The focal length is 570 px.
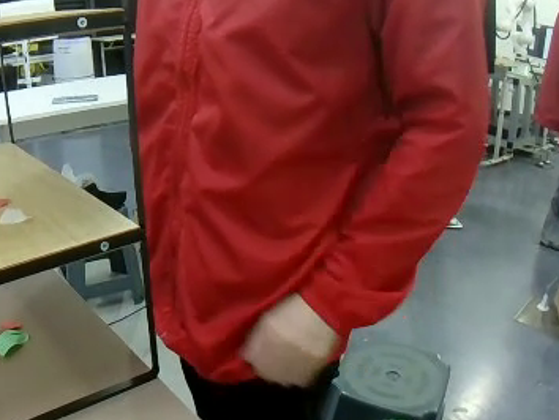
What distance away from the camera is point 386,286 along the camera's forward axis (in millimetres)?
511

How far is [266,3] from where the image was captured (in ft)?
1.543

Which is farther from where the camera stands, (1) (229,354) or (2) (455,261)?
(2) (455,261)

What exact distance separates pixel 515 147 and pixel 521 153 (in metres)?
0.146

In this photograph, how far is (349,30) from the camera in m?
0.479

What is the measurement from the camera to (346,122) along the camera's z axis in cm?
50.4

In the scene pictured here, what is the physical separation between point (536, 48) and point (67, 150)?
3.923m

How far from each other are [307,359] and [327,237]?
0.396 ft

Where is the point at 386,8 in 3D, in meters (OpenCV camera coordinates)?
(0.094, -0.173, 0.464)

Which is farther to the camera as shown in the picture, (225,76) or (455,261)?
(455,261)

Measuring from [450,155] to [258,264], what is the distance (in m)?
0.203

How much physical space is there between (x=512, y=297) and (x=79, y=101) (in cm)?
199.7

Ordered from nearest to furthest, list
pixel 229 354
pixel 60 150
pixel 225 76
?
pixel 225 76 → pixel 229 354 → pixel 60 150

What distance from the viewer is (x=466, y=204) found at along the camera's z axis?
3.529 metres

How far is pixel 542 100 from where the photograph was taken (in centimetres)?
204.6

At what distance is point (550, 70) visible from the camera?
199.9 centimetres

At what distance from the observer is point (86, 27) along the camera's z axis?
40.1 centimetres

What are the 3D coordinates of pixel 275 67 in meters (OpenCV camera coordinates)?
(-0.001, -0.125, 0.487)

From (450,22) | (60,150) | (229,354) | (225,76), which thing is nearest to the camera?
(450,22)

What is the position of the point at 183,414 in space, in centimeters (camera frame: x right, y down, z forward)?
(-8.5, 18.6, 49.0)

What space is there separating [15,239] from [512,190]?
3.907 meters

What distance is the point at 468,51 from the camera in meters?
0.451

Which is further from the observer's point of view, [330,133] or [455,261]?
[455,261]
